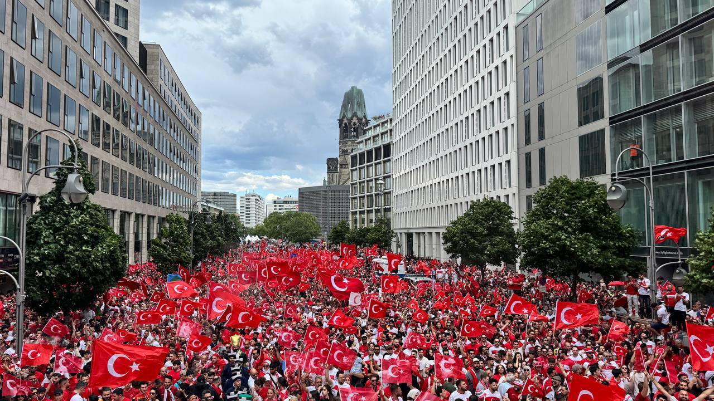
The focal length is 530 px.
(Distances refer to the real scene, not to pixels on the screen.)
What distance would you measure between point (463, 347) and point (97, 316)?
16.5 meters

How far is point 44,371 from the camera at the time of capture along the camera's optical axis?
13086mm

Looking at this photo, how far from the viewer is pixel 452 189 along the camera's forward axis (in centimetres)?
7094

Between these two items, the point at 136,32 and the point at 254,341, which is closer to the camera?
the point at 254,341

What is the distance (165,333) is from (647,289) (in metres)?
20.0

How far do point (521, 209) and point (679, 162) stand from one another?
21.1m

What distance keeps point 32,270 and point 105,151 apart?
28139mm

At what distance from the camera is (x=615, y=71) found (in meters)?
35.3

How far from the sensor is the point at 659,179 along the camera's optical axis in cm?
3164

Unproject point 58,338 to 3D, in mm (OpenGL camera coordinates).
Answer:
(-9511, -4414, -16953)

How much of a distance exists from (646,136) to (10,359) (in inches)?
1320

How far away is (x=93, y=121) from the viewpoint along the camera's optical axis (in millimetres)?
43188

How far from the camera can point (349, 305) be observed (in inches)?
891

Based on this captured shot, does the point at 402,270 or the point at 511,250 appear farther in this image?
the point at 402,270

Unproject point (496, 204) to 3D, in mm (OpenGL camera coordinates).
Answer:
(10785, -323, -41094)

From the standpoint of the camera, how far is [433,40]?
77625 mm

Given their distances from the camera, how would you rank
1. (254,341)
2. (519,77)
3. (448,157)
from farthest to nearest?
1. (448,157)
2. (519,77)
3. (254,341)

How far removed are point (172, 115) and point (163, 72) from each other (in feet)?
25.5

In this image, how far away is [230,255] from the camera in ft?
245

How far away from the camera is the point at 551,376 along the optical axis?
12.0 meters

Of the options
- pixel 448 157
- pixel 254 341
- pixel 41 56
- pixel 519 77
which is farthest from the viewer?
pixel 448 157

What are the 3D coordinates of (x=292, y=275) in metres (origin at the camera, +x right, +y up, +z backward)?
(-3.12, -3.66, -25.81)

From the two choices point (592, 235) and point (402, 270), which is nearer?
point (592, 235)
